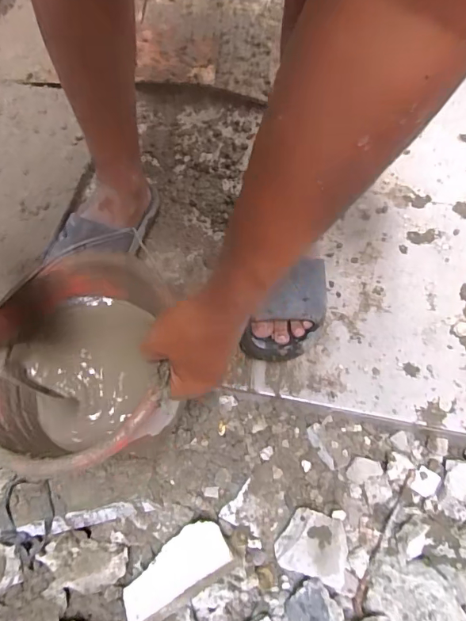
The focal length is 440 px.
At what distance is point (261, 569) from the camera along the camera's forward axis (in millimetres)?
579

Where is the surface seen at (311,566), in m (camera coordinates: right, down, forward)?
(0.099, 0.321, 0.553)

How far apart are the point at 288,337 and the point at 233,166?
35.7cm

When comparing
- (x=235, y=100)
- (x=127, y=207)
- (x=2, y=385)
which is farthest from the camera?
(x=235, y=100)

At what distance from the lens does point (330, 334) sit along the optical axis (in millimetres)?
667

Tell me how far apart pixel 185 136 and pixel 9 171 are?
31.6cm

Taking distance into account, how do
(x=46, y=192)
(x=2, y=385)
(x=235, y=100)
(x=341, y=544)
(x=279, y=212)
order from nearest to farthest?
(x=279, y=212), (x=2, y=385), (x=341, y=544), (x=46, y=192), (x=235, y=100)

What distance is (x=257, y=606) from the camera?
585 mm

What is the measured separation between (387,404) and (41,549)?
50.8cm

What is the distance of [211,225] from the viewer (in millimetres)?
747

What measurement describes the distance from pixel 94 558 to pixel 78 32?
24.44 inches

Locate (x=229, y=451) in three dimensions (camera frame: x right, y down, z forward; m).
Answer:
(-0.005, 0.201, 0.630)

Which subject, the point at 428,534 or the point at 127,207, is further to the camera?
the point at 127,207

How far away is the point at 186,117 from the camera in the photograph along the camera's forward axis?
34.13 inches

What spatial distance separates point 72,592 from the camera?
1.941 feet

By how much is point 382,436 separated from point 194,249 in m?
0.41

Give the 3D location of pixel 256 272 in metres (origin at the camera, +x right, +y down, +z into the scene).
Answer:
(0.017, -0.027, 0.319)

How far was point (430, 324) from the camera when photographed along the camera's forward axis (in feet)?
2.21

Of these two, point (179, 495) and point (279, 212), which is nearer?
point (279, 212)

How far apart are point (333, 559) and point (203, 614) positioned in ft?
0.63

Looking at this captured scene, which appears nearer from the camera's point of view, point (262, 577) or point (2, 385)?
point (2, 385)

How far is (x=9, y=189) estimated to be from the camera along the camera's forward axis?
2.419ft

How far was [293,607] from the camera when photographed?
55.4 cm
